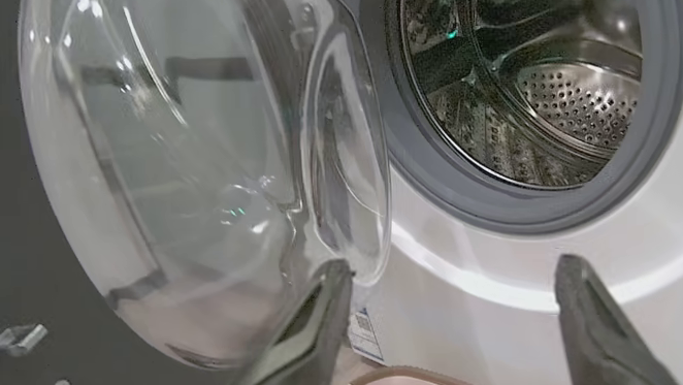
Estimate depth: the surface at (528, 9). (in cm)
72.1cm
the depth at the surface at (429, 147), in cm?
56.7cm
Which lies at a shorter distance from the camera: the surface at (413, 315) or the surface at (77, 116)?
the surface at (77, 116)
